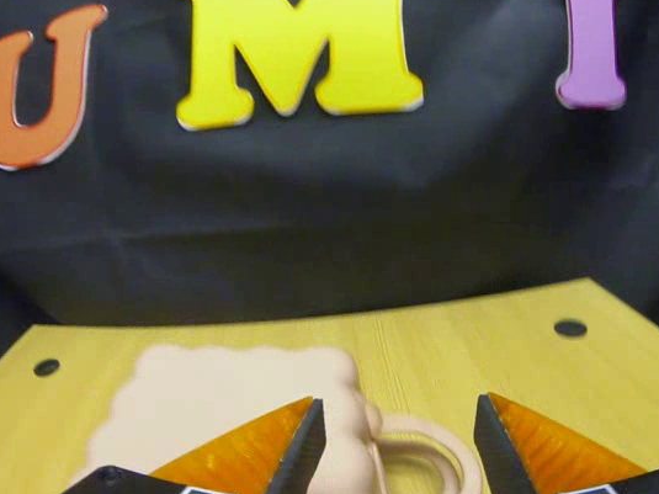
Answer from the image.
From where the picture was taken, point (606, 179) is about 54.4 centimeters away.
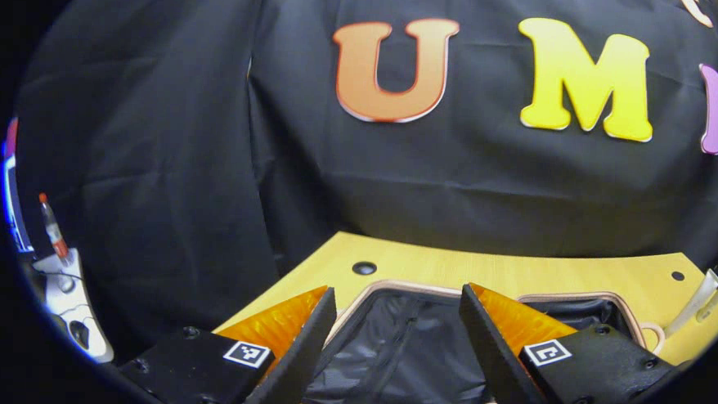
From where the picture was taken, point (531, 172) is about 46.4 centimeters away.
